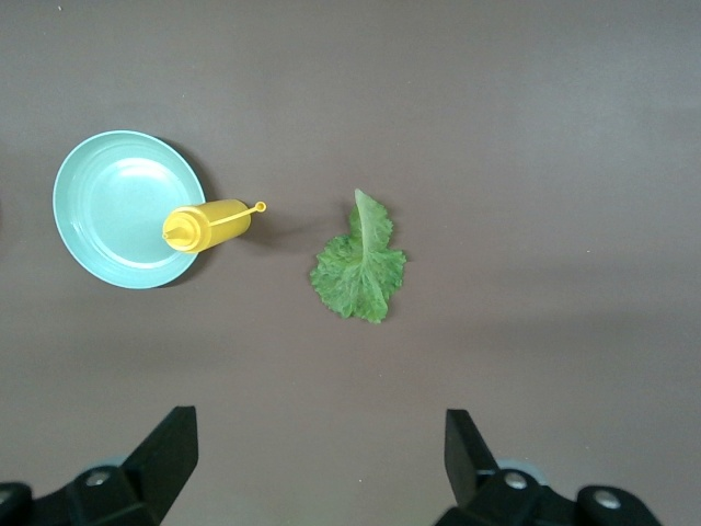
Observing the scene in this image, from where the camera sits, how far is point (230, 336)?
0.59 meters

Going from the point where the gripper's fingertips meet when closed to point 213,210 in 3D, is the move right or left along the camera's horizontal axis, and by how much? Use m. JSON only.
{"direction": "left", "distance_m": 0.135}

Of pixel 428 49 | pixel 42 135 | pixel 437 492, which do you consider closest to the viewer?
pixel 428 49

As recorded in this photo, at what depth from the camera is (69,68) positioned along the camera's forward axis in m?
0.52

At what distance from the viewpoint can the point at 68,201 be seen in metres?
0.54

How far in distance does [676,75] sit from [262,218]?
0.53 meters

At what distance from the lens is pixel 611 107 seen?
0.50m

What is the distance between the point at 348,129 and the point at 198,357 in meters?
0.37

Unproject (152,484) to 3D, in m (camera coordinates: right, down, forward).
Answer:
(-0.056, 0.061, 0.117)

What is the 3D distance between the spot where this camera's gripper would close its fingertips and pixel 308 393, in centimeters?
45.6

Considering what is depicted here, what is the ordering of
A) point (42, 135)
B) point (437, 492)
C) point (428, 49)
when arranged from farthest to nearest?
point (437, 492), point (42, 135), point (428, 49)

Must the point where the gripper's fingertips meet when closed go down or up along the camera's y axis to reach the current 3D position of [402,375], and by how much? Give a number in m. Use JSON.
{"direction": "down", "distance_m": 0.093}

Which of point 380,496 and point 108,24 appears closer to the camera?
point 108,24

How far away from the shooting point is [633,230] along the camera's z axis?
531 mm

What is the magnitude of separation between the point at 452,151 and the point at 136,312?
47.6 centimetres

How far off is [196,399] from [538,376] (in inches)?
19.02

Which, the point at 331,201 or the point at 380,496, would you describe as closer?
the point at 331,201

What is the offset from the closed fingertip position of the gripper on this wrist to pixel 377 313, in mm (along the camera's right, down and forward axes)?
(42, 4, 393)

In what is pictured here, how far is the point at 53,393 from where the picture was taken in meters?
0.62

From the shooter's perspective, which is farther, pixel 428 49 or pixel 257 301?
pixel 257 301

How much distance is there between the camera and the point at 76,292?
1.915 ft

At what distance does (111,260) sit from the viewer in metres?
0.56

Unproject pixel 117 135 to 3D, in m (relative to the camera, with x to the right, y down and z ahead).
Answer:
(-0.287, -0.158, 0.512)

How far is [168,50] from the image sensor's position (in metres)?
0.51

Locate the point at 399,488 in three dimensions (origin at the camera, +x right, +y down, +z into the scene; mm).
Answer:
(68, 331, 625)

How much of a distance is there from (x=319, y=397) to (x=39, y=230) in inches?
17.46

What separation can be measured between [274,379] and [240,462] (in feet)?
0.49
